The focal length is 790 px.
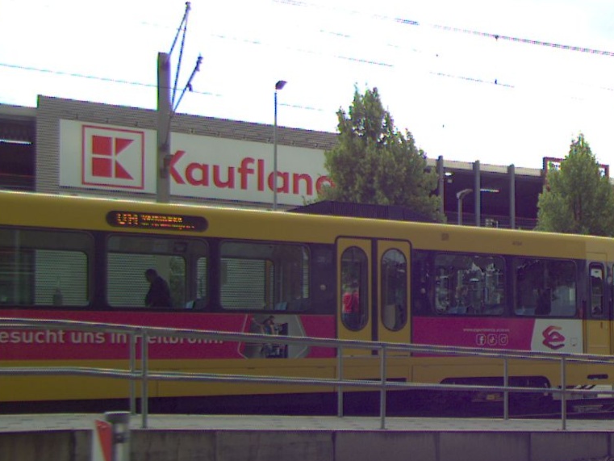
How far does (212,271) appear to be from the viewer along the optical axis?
1350 centimetres

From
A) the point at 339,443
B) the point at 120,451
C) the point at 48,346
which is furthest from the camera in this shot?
the point at 48,346

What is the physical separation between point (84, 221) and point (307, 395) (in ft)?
14.5

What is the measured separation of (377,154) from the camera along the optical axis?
103ft

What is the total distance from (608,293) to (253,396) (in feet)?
24.8

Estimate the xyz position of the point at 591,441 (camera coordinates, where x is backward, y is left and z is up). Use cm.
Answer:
(-905, -343, -244)

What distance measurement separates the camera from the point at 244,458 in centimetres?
779

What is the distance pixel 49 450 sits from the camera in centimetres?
727

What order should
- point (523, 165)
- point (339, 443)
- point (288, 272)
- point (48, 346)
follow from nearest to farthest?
1. point (339, 443)
2. point (48, 346)
3. point (288, 272)
4. point (523, 165)

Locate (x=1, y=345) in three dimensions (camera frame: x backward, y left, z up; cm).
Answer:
(-1239, 425, -162)

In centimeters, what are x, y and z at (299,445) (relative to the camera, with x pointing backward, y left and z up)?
(-798, 7, -206)

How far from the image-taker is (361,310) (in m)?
14.1

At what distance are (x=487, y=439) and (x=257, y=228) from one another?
630 cm

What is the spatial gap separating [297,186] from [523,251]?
27094 mm

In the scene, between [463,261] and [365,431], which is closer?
[365,431]

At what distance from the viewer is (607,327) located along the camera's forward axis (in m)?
15.6

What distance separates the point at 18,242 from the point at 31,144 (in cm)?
3246

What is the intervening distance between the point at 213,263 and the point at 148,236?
98.6 inches

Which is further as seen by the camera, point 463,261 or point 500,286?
point 463,261

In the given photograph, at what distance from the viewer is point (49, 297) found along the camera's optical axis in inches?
506

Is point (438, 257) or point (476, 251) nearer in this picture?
point (476, 251)

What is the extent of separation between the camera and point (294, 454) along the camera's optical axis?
7980 millimetres

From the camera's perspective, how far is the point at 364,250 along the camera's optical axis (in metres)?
14.3
